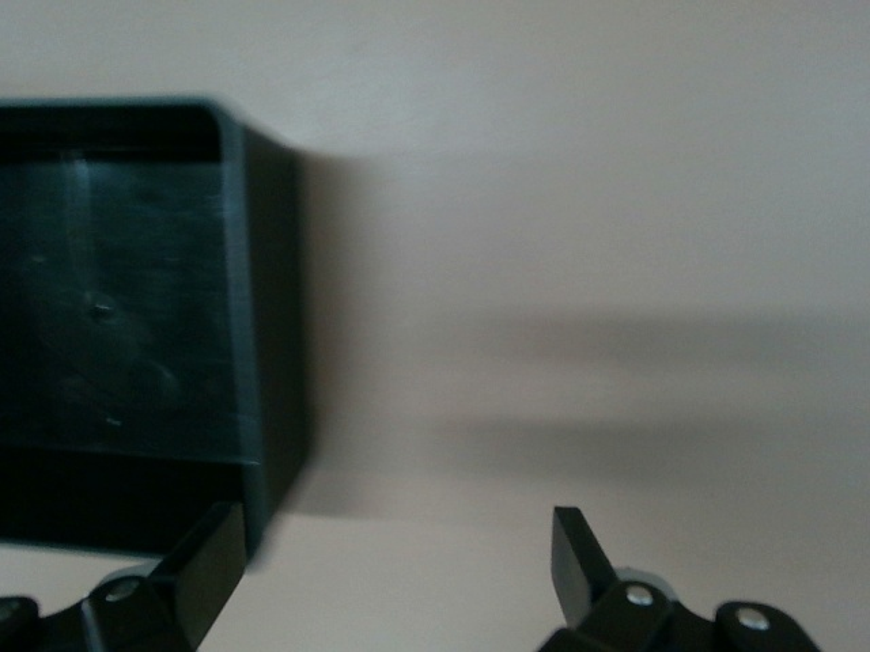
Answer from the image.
**need to line the fingers up with the black box at [152, 352], which way, left or right?**
left

**What forward advance puts the fingertips level with the black box at [152, 352] (millimetres)? Digits only.**
187

**How much up or down, in gripper terms, separates the jaws' aim from the black box at [152, 352] (millimetres)? Digits only. Count up as positive.**
22

